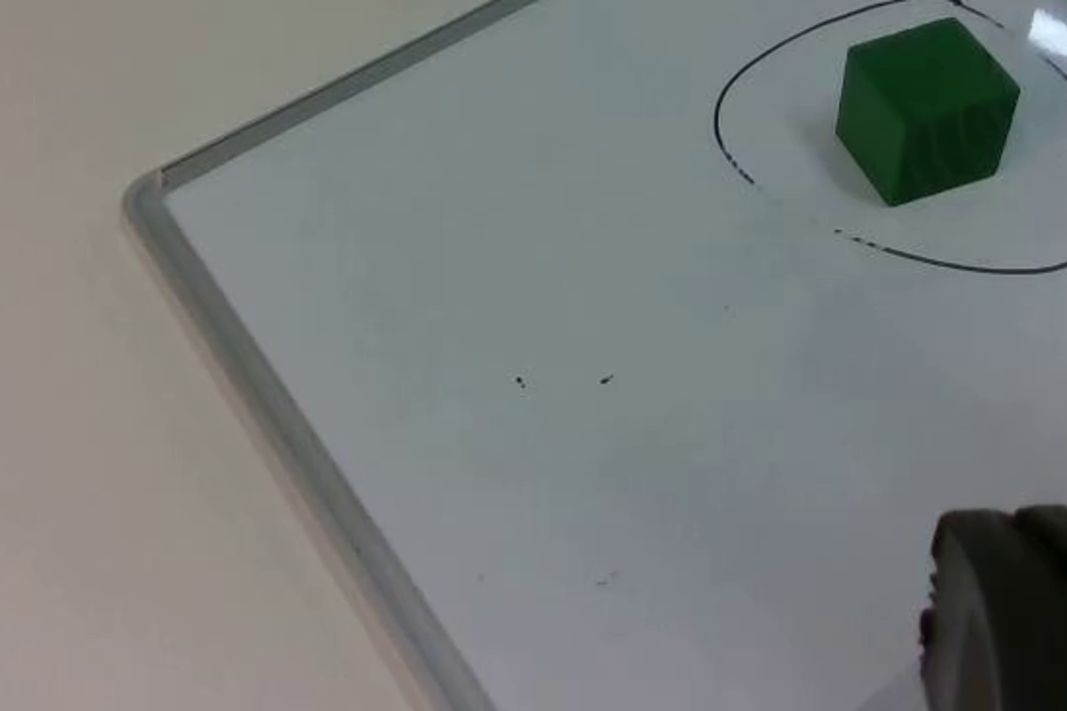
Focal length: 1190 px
Width of the green cube please. A rough figure will do.
Answer:
72 millimeters
What's the distance from my viewpoint to the whiteboard near <637, 400>? A rough figure will do.
Answer:
451 millimeters
I'd like the distance from the camera to the green cube. A rough figure will do.
Answer:
464 millimeters
